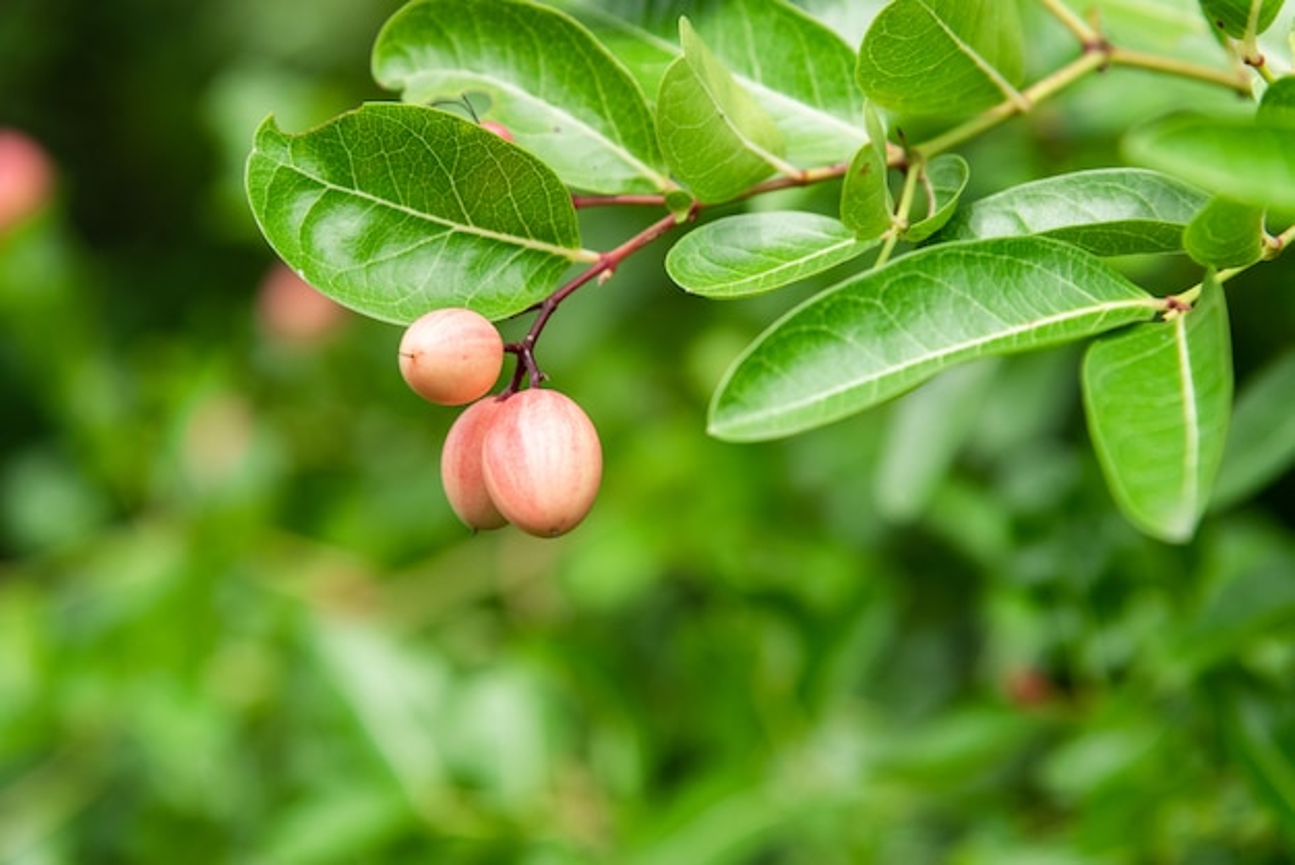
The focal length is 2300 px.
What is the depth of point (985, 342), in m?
0.281
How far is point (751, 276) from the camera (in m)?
0.299
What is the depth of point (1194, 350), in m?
0.281
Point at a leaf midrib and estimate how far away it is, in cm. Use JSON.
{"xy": [944, 356], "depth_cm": 28.1}
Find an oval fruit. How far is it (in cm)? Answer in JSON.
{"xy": [543, 462], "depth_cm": 29.5}
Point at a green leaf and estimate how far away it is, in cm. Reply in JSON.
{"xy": [917, 330], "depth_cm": 28.3}
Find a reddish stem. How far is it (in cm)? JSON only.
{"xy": [576, 286], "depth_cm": 29.8}
